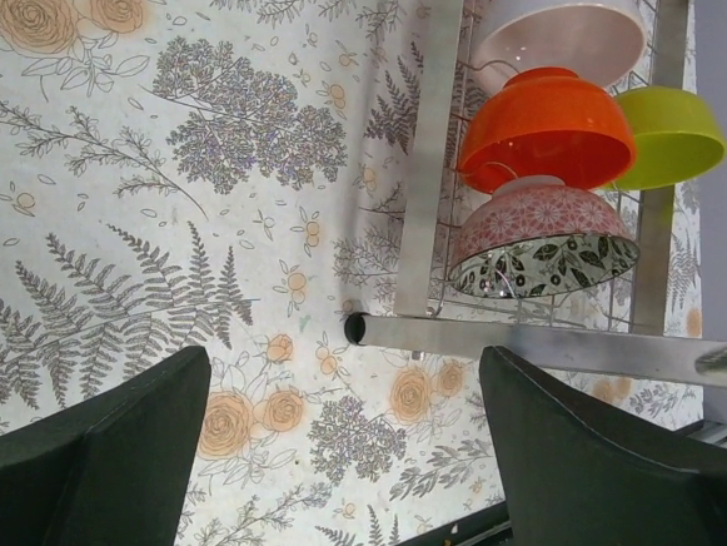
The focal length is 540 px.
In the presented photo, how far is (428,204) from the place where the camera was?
0.33 meters

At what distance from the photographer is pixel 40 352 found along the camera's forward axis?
0.860 ft

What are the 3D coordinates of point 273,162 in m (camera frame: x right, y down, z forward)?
(-0.057, -0.069, 0.339)

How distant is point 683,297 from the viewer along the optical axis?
658 mm

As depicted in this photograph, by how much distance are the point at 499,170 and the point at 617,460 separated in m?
0.31

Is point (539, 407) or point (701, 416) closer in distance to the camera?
point (539, 407)

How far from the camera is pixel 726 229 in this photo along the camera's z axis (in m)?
0.71

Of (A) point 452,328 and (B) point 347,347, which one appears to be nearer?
(A) point 452,328

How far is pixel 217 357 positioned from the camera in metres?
0.32

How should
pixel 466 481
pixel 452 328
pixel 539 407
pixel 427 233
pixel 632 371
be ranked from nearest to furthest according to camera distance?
pixel 539 407 → pixel 632 371 → pixel 452 328 → pixel 427 233 → pixel 466 481

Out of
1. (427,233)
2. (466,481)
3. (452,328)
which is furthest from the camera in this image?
(466,481)

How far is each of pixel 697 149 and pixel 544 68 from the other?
0.16m

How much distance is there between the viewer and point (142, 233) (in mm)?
292

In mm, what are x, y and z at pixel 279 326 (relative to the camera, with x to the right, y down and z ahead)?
(-53, 34, 339)

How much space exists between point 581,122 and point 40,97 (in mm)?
289

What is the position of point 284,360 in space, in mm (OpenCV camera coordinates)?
(-50, 55, 341)

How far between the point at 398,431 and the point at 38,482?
1.135 ft

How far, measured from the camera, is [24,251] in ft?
0.85

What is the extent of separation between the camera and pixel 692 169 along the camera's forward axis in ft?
1.42

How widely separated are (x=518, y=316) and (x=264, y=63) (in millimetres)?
290

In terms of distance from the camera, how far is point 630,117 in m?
0.39

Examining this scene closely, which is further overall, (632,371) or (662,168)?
(662,168)

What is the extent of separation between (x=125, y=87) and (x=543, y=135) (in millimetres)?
256
